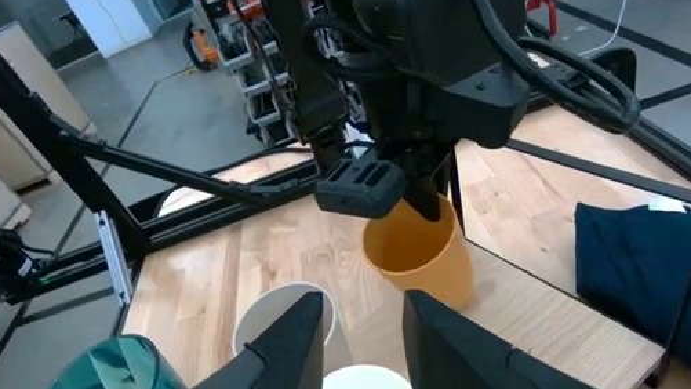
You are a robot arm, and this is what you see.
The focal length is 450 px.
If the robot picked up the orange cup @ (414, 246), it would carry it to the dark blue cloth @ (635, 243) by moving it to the right in the frame.
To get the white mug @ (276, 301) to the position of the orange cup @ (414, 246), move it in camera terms 11.6 centimetres to the right, 4.2 centimetres up and 3.4 centimetres forward.
